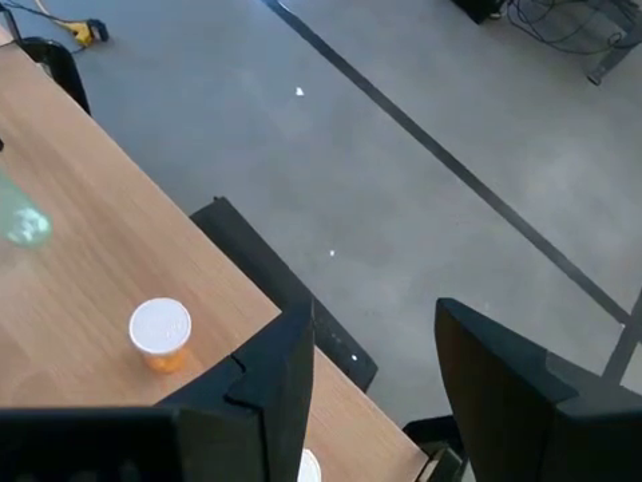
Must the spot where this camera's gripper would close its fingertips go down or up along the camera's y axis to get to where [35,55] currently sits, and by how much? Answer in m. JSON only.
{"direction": "up", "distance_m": 0.176}

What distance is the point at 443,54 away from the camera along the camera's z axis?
211.8 centimetres

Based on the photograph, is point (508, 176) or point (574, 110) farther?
point (574, 110)

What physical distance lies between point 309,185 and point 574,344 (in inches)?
44.51

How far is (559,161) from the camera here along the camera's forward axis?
6.514ft

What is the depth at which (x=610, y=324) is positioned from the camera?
64.05 inches

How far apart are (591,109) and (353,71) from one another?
1.363 meters

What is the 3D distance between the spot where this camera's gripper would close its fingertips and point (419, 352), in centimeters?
134.3

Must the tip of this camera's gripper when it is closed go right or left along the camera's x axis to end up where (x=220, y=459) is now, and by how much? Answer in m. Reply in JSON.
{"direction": "left", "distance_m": 0.026}

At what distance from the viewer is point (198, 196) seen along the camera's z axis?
1427mm

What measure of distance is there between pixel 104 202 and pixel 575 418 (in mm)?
292

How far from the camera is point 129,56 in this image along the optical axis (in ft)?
5.274

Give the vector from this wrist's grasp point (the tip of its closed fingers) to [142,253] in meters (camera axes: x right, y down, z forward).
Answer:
(-0.127, -0.011, 0.167)

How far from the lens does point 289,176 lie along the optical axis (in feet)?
5.104

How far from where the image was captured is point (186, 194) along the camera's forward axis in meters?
1.418

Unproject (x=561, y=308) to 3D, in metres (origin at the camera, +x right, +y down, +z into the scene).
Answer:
(0.915, 0.257, 1.600)

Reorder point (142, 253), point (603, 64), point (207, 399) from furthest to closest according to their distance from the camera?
1. point (603, 64)
2. point (142, 253)
3. point (207, 399)

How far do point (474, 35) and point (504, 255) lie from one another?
131.3 centimetres

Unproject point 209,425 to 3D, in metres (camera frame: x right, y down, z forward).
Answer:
(-0.011, 0.018, 0.042)

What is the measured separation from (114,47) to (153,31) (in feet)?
0.564

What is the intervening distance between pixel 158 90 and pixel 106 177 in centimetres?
144.6

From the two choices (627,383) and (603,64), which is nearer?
(627,383)

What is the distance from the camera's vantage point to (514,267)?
5.355 ft

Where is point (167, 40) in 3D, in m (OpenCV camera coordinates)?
(-0.590, -0.773, 1.691)

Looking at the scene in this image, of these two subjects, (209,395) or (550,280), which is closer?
(209,395)

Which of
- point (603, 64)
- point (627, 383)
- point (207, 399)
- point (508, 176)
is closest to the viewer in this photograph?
point (207, 399)

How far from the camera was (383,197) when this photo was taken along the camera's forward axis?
161.9 centimetres
